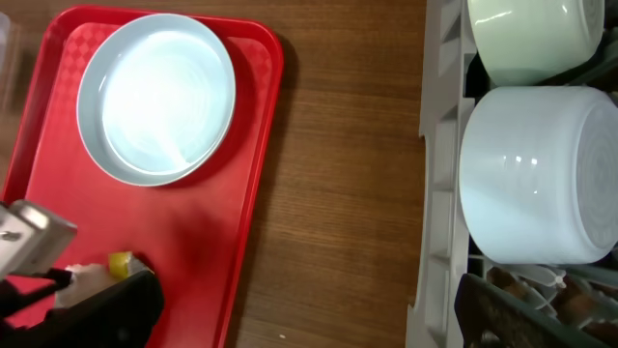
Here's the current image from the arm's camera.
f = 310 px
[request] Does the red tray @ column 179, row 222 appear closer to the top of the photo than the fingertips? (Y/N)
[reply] Y
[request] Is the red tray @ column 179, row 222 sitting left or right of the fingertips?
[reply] left
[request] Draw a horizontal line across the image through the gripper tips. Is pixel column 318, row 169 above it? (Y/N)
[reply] Y
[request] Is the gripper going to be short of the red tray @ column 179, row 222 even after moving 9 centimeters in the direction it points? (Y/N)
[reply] Y
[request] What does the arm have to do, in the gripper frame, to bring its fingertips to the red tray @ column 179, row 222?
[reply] 13.4 centimeters to the left, 11.2 centimeters down, 20.4 centimeters forward
